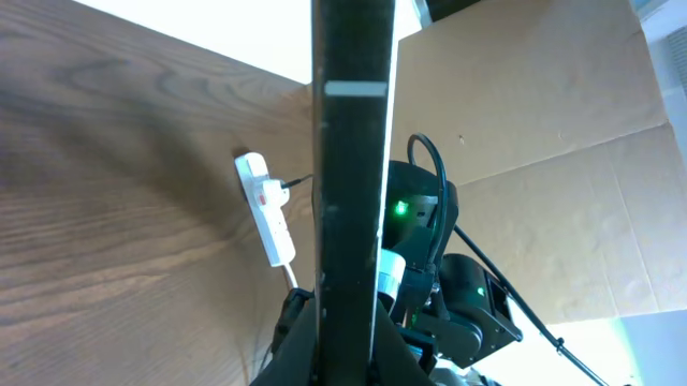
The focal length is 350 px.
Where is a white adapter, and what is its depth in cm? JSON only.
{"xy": [265, 194], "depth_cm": 58.5}
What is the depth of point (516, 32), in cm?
83.1
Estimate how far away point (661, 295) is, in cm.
76.8
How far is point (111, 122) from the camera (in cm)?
41.3
